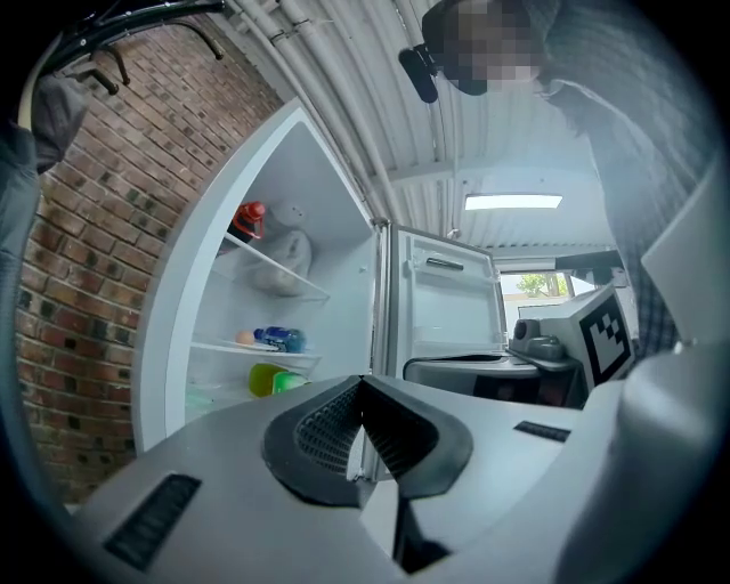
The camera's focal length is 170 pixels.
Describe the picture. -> A gripper is in front of an open white refrigerator with a few items on its shelves, beside a brick wall and under a corrugated ceiling, with a person at the upper right.
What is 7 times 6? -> It's 42
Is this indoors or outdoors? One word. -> Indoors
The egg near 242,338 vs pixel 391,316, which is nearer the lens? -> The egg near 242,338.
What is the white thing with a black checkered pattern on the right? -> It is a boxy white object with a printed black-and-white marker on it.
Tell me which of pixel 294,363 and pixel 499,211 sits nearer to the lens. -> Pixel 294,363.
